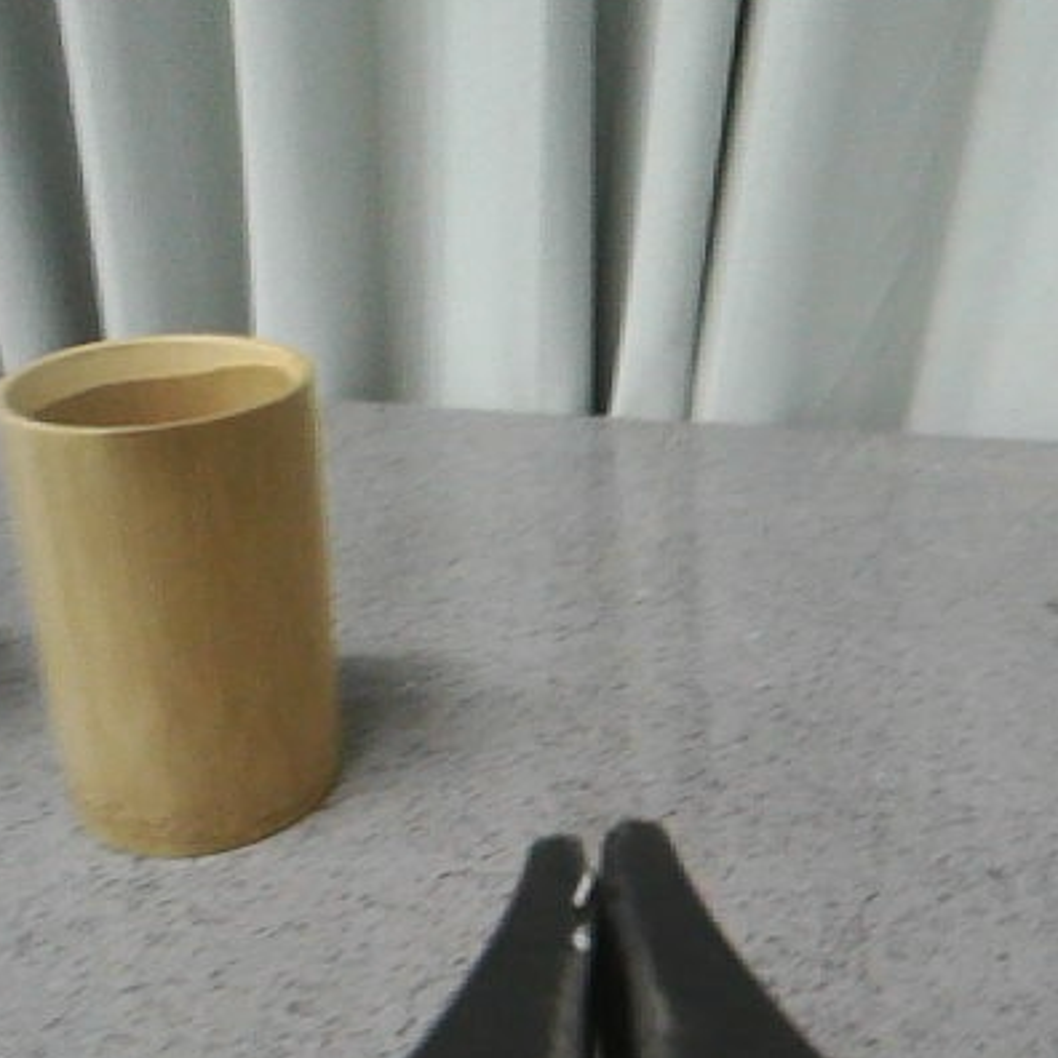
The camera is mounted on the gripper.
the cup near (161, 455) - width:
7.6 cm
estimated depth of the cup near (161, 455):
31.8 cm
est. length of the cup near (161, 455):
14.7 cm
